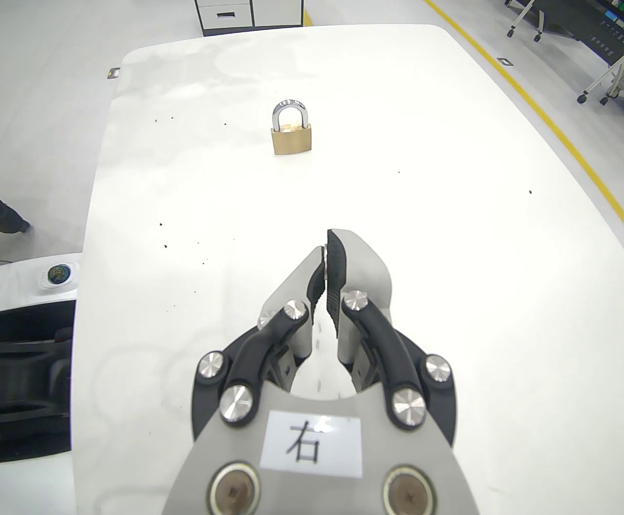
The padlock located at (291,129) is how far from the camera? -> Approx. 253 millimeters
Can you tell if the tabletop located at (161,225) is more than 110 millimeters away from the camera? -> Yes
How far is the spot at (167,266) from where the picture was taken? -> Approx. 214 millimeters
